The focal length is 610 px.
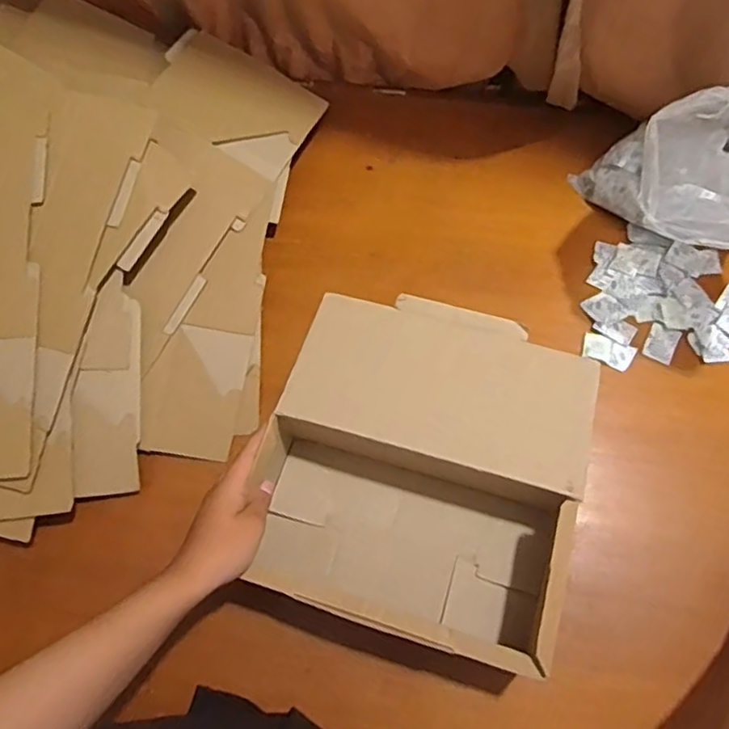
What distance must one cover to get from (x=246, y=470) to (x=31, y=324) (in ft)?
0.860

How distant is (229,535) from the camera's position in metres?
0.473

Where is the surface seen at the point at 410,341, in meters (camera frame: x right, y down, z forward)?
(0.044, -0.022, 0.572)

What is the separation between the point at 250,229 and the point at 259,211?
0.079 ft

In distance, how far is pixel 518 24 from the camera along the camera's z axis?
1.961ft

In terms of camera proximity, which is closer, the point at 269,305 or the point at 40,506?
the point at 40,506

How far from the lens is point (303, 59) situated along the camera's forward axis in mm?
780

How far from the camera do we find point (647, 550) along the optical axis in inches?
22.00

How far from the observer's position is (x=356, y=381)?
55.2 centimetres

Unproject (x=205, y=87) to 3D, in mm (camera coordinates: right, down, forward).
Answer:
(-181, -315, 694)

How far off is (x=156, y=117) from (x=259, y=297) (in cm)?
21.8

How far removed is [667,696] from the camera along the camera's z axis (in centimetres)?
52.2

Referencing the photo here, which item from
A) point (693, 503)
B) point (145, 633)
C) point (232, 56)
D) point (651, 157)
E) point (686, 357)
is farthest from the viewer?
point (232, 56)

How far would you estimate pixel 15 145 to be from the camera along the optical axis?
0.615 meters

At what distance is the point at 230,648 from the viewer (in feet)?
1.796

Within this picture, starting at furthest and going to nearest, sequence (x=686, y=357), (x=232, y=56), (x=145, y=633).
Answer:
(x=232, y=56)
(x=686, y=357)
(x=145, y=633)

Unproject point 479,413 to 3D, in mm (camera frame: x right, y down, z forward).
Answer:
(102, 43, 541)

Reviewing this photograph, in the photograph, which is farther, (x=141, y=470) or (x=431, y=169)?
(x=431, y=169)

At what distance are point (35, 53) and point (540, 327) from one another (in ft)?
2.176

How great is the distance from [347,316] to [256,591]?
279 millimetres

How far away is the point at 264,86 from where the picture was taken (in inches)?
28.28

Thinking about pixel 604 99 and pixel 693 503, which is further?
pixel 604 99

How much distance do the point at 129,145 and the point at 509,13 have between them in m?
0.404
